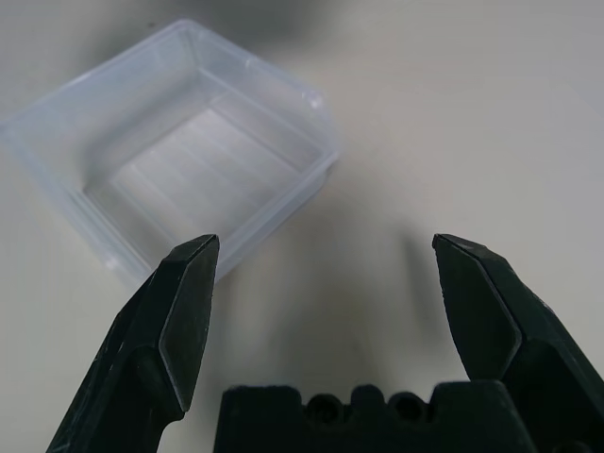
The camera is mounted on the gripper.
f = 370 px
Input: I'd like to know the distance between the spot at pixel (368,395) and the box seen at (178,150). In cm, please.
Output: 15.4 centimeters
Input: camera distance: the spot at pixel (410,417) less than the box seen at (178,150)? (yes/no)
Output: yes
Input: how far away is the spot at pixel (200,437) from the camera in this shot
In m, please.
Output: 0.117 meters
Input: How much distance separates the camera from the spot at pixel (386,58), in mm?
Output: 223 millimeters
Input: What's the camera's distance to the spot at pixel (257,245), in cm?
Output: 15.6 centimeters
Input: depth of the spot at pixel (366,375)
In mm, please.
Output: 124 millimeters
